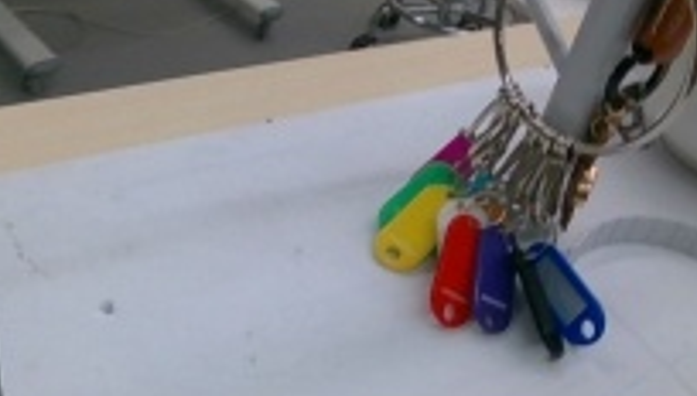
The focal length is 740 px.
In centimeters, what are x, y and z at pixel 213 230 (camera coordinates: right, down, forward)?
(-5.8, 1.4, 31.3)

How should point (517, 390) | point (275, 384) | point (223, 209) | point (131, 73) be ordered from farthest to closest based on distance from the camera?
point (131, 73)
point (223, 209)
point (517, 390)
point (275, 384)

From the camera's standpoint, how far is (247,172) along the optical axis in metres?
0.348

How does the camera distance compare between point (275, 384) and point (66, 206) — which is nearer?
point (275, 384)

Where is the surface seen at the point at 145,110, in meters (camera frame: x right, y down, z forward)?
(-0.112, -0.048, 0.402)

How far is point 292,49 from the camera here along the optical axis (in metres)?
1.782

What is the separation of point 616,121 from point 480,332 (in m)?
0.096

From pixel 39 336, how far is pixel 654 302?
0.257 m

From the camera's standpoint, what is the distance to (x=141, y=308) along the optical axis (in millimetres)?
272

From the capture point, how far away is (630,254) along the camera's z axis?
0.357 metres

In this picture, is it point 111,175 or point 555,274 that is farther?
point 111,175

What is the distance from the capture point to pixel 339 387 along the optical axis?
26.3 centimetres

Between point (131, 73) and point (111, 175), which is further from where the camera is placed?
point (131, 73)

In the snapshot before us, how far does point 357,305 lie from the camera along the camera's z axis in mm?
296

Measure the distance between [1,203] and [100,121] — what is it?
0.096 metres

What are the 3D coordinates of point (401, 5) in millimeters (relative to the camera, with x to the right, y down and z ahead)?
(115, -438, 1737)

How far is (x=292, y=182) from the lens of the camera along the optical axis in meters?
0.348

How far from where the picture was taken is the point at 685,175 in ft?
1.287

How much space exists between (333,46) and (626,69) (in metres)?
1.602

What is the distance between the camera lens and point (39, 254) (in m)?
0.283

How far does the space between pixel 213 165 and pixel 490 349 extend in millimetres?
151

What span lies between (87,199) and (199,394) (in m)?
0.112

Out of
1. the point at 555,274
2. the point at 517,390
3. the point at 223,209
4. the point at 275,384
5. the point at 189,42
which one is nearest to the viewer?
the point at 275,384
